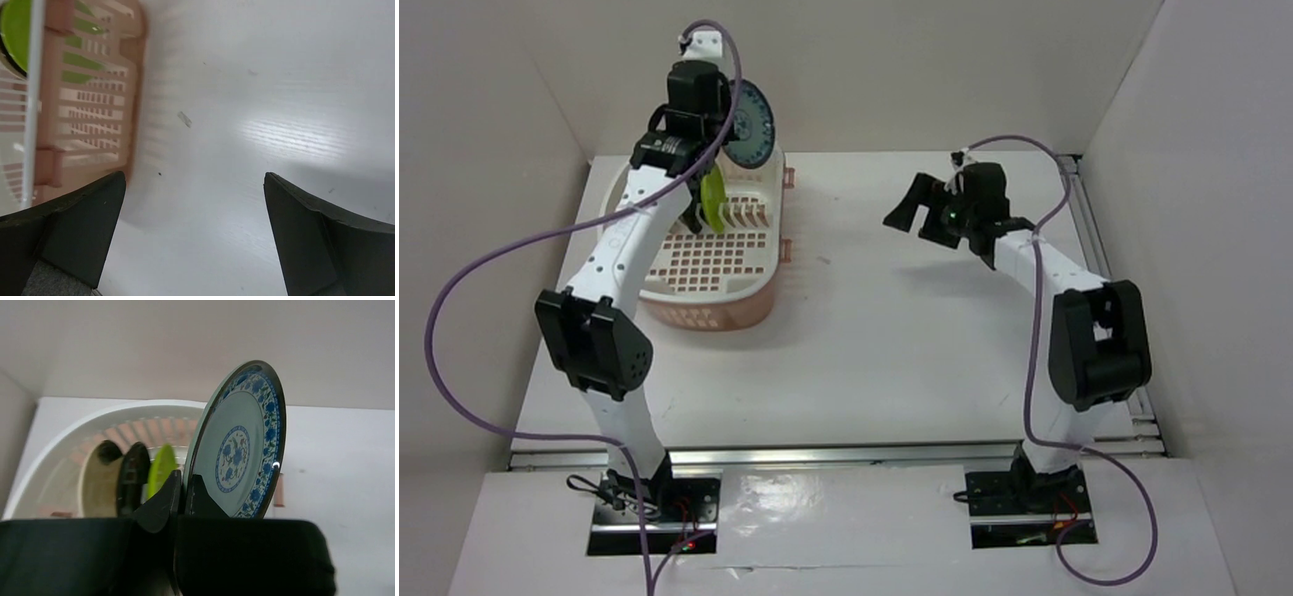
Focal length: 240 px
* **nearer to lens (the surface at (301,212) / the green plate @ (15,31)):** the surface at (301,212)
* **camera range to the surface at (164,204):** 37.2 centimetres
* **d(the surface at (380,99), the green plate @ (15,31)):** 46.9 centimetres
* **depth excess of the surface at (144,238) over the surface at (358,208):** 18.9 centimetres
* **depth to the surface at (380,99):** 20.3 centimetres
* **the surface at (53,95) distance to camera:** 28.1 centimetres
